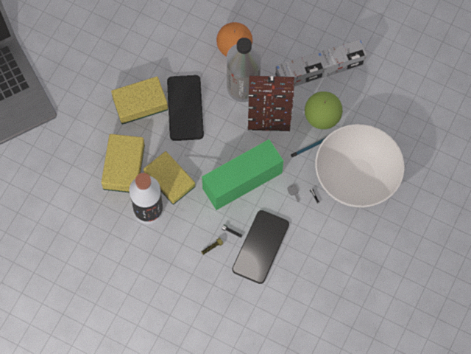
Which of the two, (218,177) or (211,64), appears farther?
(211,64)

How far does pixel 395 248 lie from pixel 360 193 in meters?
0.133

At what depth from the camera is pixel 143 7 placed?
8.715ft

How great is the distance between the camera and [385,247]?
2.458 m

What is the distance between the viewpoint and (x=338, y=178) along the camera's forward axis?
2507mm

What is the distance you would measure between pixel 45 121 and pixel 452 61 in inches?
34.36

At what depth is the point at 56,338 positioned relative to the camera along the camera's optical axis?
2388 mm

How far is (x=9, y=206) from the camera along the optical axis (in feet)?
8.161

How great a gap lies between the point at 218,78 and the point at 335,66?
250 mm

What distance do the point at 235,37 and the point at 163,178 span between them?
33.6cm

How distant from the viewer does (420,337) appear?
239.1 centimetres

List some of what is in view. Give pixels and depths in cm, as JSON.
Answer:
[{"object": "phone", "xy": [185, 108], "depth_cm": 256.0}, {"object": "sponge", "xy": [139, 100], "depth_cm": 253.5}]

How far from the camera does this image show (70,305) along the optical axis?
94.97 inches

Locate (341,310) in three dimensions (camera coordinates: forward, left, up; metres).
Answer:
(2.411, -0.208, -0.262)

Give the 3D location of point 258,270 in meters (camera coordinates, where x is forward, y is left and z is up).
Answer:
(2.431, -0.046, -0.185)

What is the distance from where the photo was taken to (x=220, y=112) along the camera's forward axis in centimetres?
256.6
